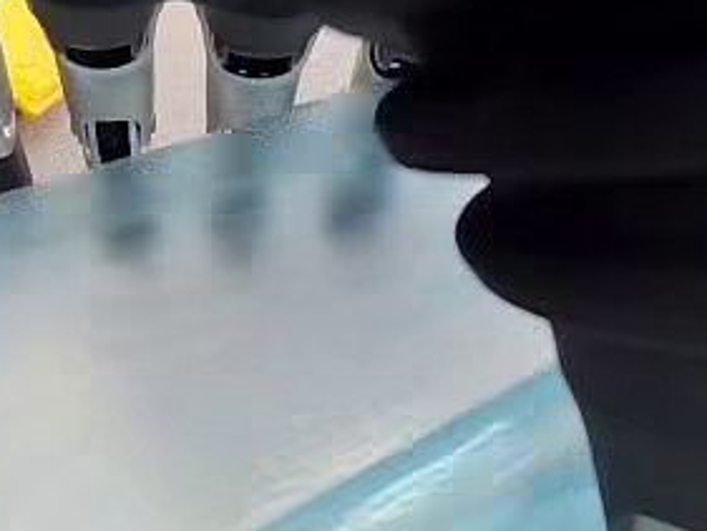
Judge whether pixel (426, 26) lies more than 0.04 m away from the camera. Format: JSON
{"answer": true}
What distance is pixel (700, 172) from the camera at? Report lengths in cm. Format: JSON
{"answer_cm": 7.0}
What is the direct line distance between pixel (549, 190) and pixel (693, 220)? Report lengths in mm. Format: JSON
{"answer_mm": 12}
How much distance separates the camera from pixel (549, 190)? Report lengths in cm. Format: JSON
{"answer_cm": 7.1}
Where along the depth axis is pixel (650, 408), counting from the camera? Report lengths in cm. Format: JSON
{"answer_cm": 6.5}
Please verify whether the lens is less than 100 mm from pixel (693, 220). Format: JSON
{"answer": true}
